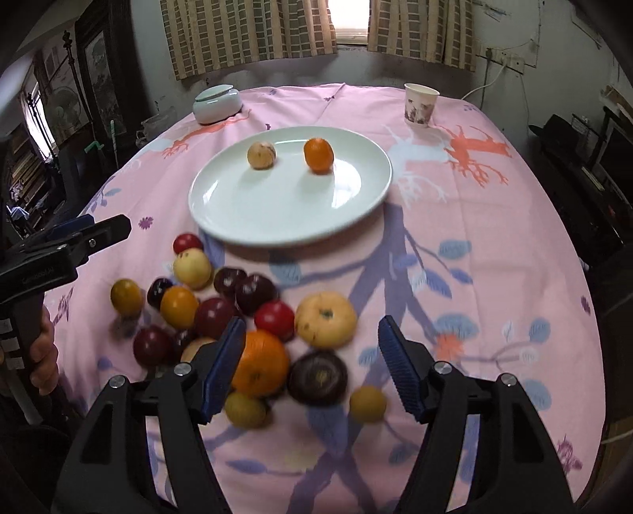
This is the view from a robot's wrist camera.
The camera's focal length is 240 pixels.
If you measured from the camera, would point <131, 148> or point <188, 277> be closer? Point <188, 277>.
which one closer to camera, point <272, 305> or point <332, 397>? Point <332, 397>.
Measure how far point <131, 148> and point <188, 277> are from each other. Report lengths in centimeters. Approximately 171.3 centimetres.
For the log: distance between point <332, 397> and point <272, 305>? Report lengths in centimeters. Approximately 8.1 centimetres.
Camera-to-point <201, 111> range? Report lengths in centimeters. Approximately 50.3 centimetres.
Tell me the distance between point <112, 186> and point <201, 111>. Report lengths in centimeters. Approximately 29.6 centimetres.
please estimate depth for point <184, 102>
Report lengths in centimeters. Approximately 116.5 centimetres.
